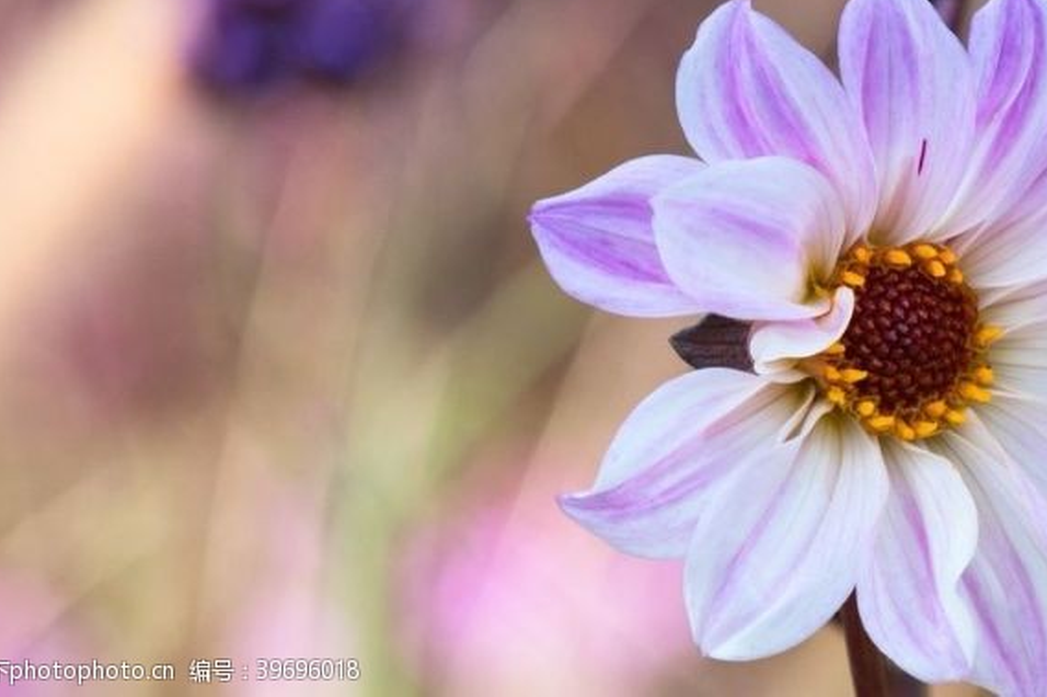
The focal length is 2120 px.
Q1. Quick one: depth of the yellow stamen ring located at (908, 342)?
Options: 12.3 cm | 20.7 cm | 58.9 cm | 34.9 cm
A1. 20.7 cm

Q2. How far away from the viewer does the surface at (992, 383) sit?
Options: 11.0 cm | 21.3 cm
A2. 21.3 cm

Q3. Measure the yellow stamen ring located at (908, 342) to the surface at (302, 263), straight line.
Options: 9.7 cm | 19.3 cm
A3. 19.3 cm

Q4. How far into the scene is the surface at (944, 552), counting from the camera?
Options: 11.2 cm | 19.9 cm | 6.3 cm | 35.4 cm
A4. 19.9 cm

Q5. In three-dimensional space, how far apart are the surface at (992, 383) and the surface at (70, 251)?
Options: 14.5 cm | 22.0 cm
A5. 22.0 cm

